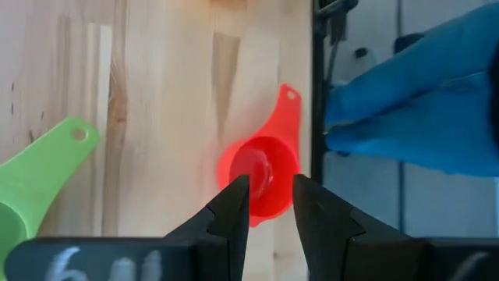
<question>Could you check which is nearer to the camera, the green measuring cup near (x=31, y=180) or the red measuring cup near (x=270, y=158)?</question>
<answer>green measuring cup</answer>
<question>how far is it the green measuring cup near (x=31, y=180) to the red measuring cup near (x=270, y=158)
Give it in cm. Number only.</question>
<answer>19.6</answer>
